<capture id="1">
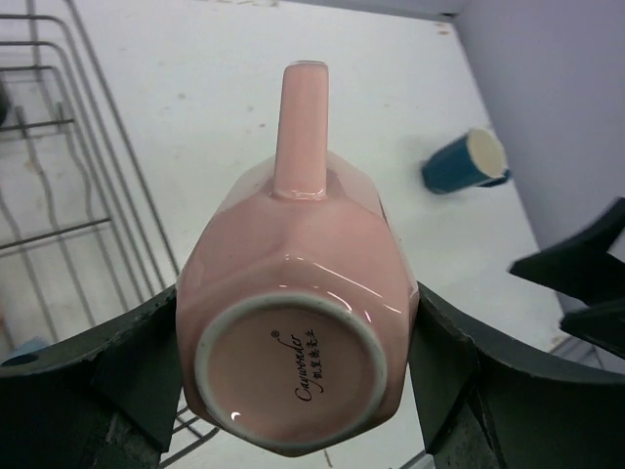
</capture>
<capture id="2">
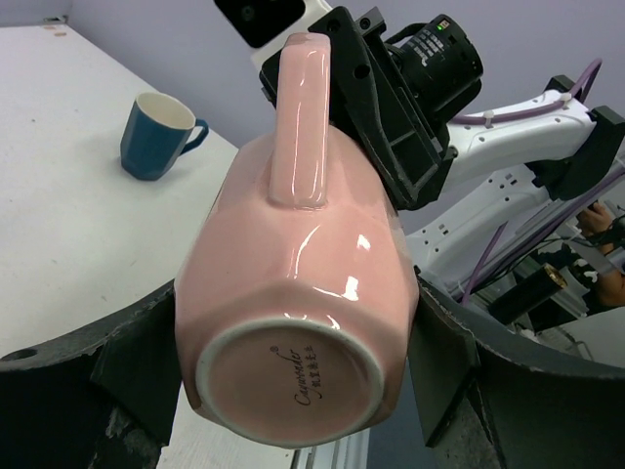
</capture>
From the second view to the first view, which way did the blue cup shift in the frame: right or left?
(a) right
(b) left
(a)
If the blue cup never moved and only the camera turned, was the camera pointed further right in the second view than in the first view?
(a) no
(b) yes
(b)
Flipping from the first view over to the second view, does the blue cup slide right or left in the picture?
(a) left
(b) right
(a)
